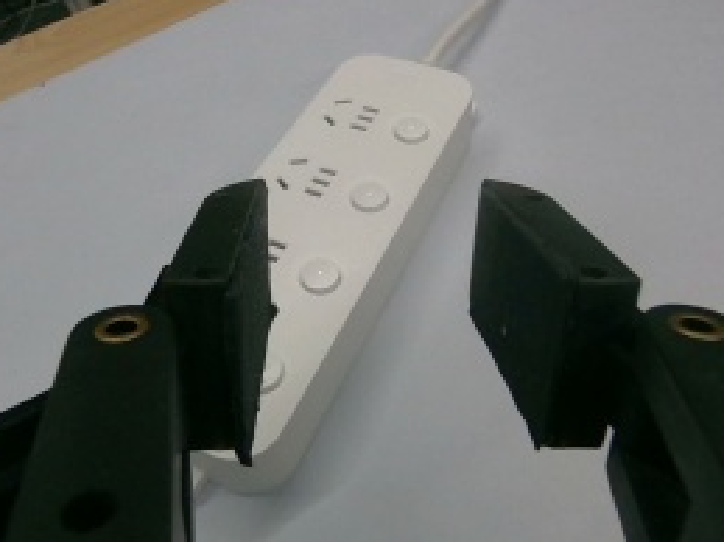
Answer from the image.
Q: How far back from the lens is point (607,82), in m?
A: 0.330
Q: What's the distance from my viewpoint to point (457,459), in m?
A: 0.215
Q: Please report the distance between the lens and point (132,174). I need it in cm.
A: 30.9
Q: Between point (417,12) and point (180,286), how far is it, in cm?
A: 35.2
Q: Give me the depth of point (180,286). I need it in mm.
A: 79
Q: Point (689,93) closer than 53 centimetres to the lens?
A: Yep.
